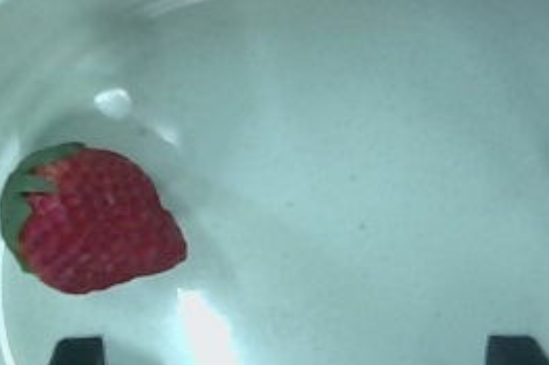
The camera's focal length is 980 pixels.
Estimate the camera's range to the red strawberry @ (88, 224). Report lengths in metres. Reply in plain English.
Answer: The distance from the camera to the red strawberry @ (88, 224) is 0.190 m.
Can I get the width of the red strawberry @ (88, 224) in metres? Reply in plain English.
Answer: The red strawberry @ (88, 224) is roughly 0.031 m across.
how far away is the plate from the camera in this shot
Report lengths in metres. Reply in plain English.
Answer: As far as I can tell, the plate is 0.210 m from the camera.
